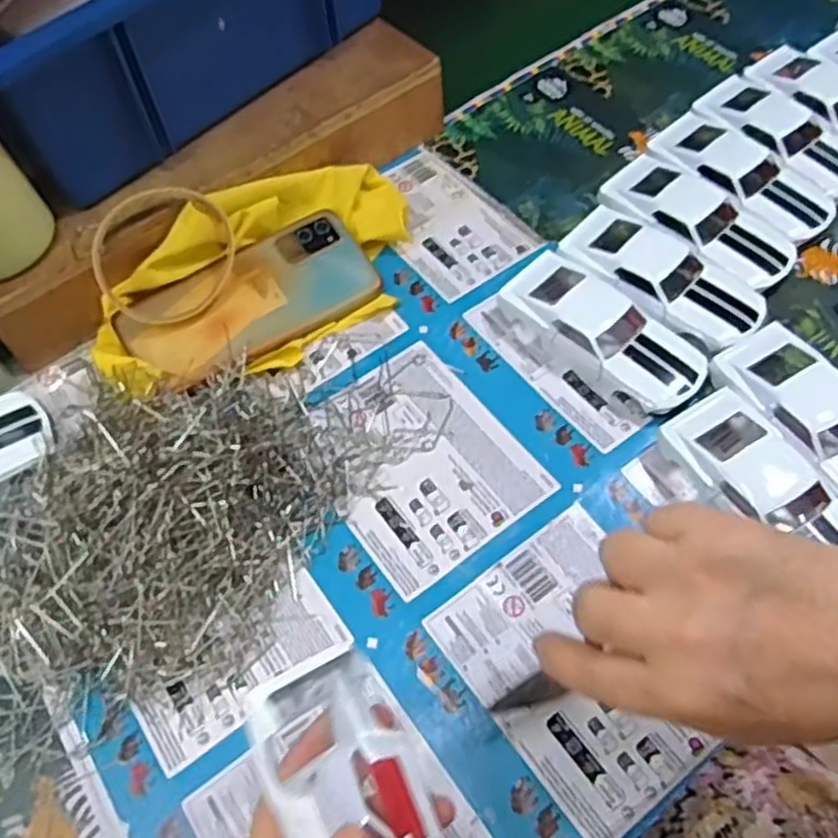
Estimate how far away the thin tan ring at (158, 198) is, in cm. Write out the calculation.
Edge pixels: (90, 255), (235, 255)
Actual size parallel to the image plane ≈ 9.2 cm
Size in the image = 235 − 90 = 145 px
Focal length ≈ 760 px
Distance = focal length × actual size ÷ size in the image = 760 × 9.2 ÷ 145 = 48.2 cm
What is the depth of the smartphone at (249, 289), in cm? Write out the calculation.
Edge pixels: (134, 358), (360, 248)
Actual size parallel to the image plane ≈ 16.5 cm
Size in the image = √((360 − 134)² + (358 − 248)²) = 251 px
Distance = focal length × actual size ÷ size in the image = 760 × 16.5 ÷ 251 = 50.0 cm
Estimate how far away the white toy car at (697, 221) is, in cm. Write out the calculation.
Edge pixels: (619, 170), (793, 269)
Actual size parallel to the image plane ≈ 13.4 cm
Size in the image = √((793 − 619)² + (269 − 170)²) = 200 px
Distance = focal length × actual size ÷ size in the image = 760 × 13.4 ÷ 200 = 50.9 cm
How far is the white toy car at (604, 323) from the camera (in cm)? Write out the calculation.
Edge pixels: (520, 271), (690, 399)
Actual size parallel to the image plane ≈ 13.2 cm
Size in the image = √((690 − 520)² + (399 − 271)²) = 213 px
Distance = focal length × actual size ÷ size in the image = 760 × 13.2 ÷ 213 = 47.1 cm
